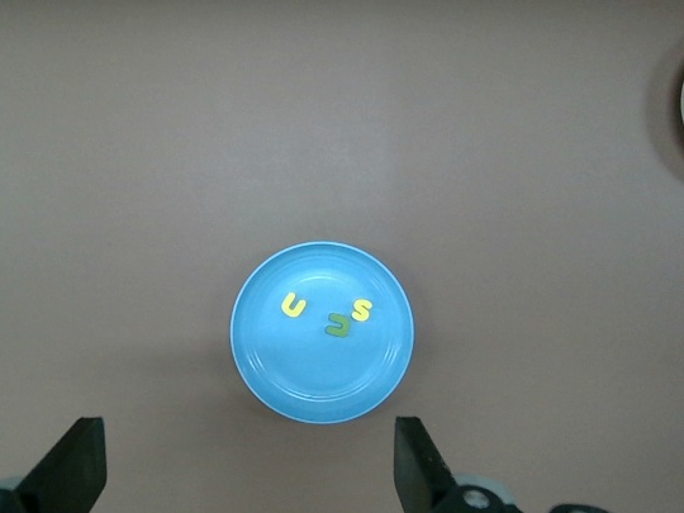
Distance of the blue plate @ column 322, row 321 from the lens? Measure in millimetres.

546 millimetres

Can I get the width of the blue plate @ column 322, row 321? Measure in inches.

7.8 inches

